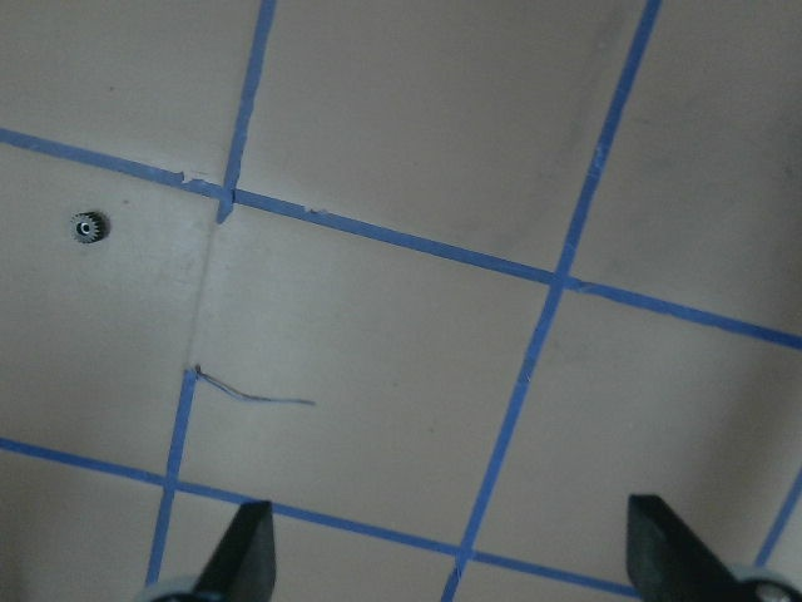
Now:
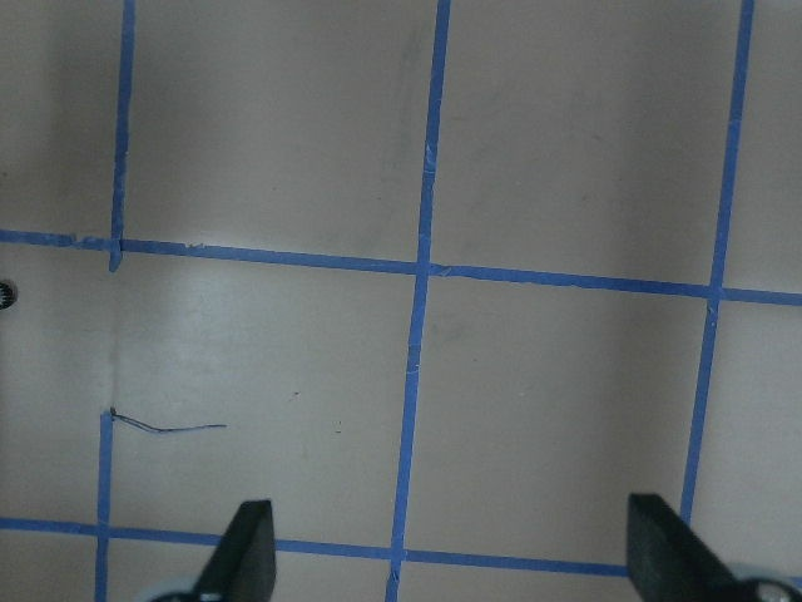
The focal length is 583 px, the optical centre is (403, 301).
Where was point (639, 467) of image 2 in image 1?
[727, 515]
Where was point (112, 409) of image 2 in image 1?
[197, 366]
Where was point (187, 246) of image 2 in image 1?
[307, 210]
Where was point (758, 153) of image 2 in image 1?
out of view
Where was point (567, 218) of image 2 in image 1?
[729, 255]
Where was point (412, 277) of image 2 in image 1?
[546, 287]
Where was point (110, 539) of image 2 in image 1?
[177, 492]
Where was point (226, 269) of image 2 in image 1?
[345, 242]
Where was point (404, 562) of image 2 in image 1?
[470, 561]
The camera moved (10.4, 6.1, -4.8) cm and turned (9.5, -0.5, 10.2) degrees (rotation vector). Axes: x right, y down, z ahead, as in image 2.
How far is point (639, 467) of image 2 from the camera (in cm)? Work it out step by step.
Match in image 1: (727, 515)
Lens distortion: small
Without the rotation = (727, 515) rotated by (-9.5, 0.5, -10.2) degrees = (801, 565)
Parallax in x = 801 - 639 = 162 px
Pixels from centre = 801 - 403 = 398 px
Depth = (focal length · move right - pixels from centre · move ahead) / parallax = (583 · 10.4 - 398 · (-4.8)) / 162 = (6063.2 - (-1910.4)) / 162 = 7973.6 / 162 = 49.2 cm
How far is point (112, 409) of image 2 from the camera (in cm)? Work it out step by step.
Match in image 1: (197, 366)
Lens distortion: small
Without the rotation = (197, 366) rotated by (-9.5, 0.5, -10.2) degrees = (219, 503)
Parallax in x = 219 - 112 = 107 px
Pixels from centre = 219 - 403 = -184 px
Depth = (focal length · move right - pixels from centre · move ahead) / parallax = (583 · 10.4 - (-184) · (-4.8)) / 107 = (6063.2 - 883.2) / 107 = 5180 / 107 = 48.4 cm
